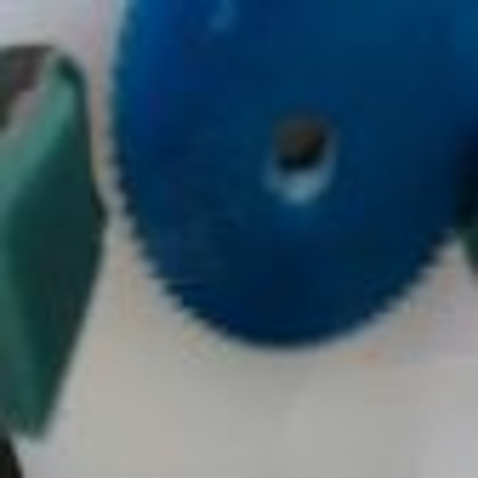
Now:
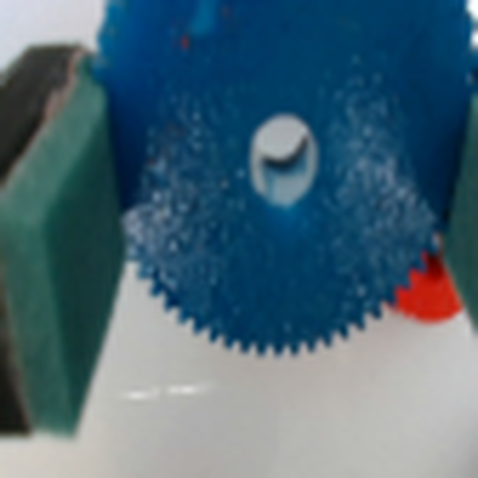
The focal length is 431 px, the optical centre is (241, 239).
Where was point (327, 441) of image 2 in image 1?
out of view
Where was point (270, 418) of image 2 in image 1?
out of view
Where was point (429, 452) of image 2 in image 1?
out of view
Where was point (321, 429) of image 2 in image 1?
out of view
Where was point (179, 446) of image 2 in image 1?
out of view
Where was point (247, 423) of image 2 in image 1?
out of view
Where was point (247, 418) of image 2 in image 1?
out of view
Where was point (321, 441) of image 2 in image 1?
out of view
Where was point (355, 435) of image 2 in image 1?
out of view
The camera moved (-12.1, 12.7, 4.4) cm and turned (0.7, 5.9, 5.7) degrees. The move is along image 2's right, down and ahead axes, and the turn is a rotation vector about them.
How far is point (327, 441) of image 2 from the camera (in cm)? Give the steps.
Match in image 1: out of view, so can't triangulate
Depth ~ 38.8 cm
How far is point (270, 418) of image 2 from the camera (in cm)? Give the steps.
Match in image 1: out of view, so can't triangulate
Depth ~ 37.7 cm
